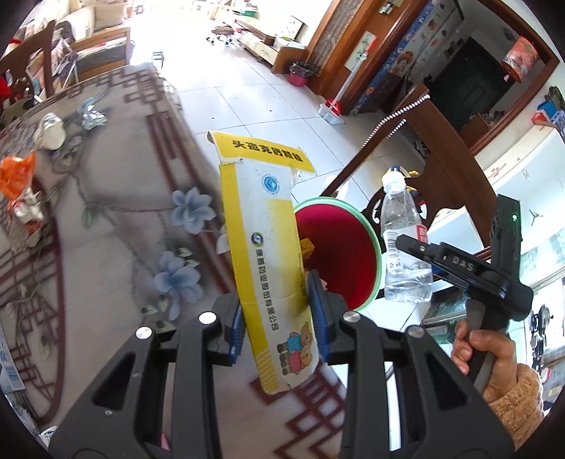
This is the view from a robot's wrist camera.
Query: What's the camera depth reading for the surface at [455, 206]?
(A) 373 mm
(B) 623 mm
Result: (A) 373 mm
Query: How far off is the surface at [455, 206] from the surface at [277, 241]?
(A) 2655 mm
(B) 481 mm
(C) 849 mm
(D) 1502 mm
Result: (B) 481 mm
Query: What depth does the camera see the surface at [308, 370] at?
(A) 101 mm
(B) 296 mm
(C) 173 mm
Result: (A) 101 mm
